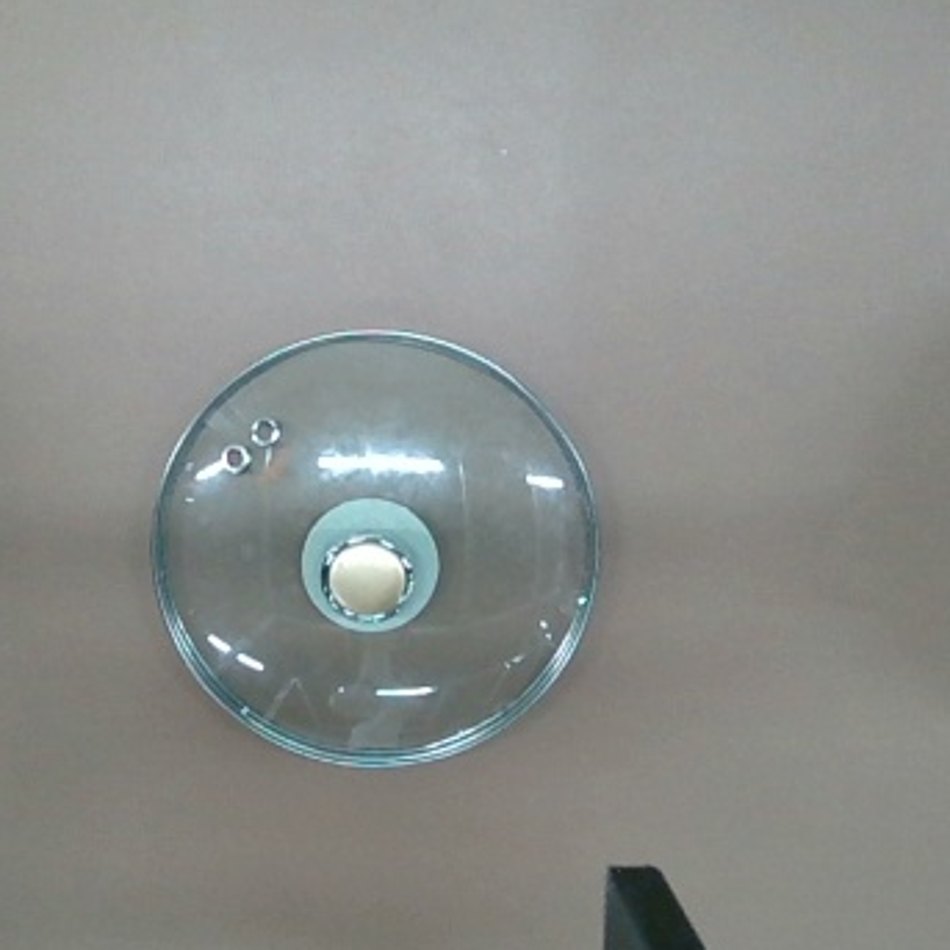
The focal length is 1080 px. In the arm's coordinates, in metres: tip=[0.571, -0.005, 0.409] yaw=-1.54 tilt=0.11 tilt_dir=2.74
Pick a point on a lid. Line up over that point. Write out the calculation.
Lid: pixel (380, 516)
Where the gripper would land: (377, 456)
Offset right in the picture: about 0.002 m
Offset up in the picture: about -0.027 m
Picture right, in the arm's axes = (cos(yaw), sin(yaw)) = (cos(-1.54), sin(-1.54)) = (0.031, -1.000)
Picture up, in the arm's axes = (-sin(yaw), cos(yaw)) = (1.000, 0.031)
Move = offset right * picture right + offset up * picture up = 0.002 * (0.031, -1.000) + (-0.027) * (1.000, 0.031) = (-0.027, -0.003) m
New position = tip + move = (0.571, -0.005) + (-0.027, -0.003) = (0.544, -0.008) m
Distance to move = sqrt((-0.027)^2 + (-0.003)^2) = 0.027 m
Lined up to begin with (within 0.02 m)? 0.027 >= 0.02, so no
